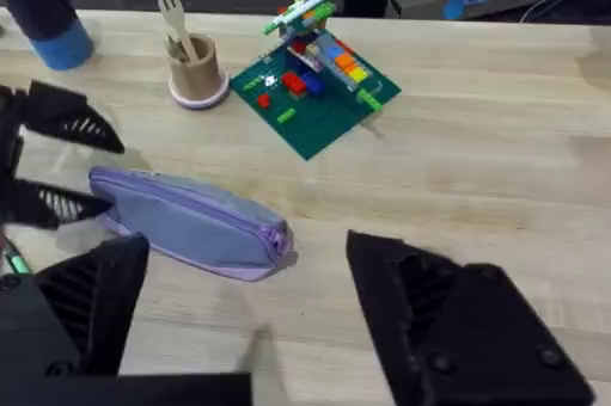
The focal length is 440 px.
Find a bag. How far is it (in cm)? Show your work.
Location: (203, 226)
Edges: (91, 188), (287, 254)
Size in pixels = √((287 - 91)² + (254 - 188)²) = 207 px
Real size ≈ 21.0 cm
Depth = focal length · real size / size in pixels = 440 · 21.0 / 207 = 44.6 cm
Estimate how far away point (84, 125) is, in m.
0.419
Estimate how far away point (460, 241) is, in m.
0.469
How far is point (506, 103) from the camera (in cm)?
53.6
